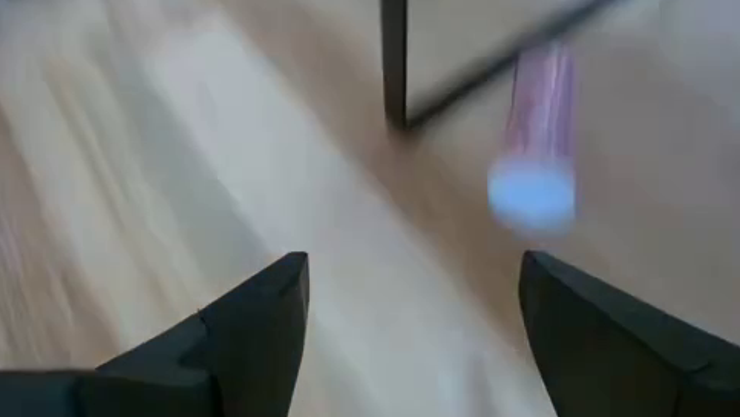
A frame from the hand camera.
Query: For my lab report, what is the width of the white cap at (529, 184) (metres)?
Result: 0.029 m
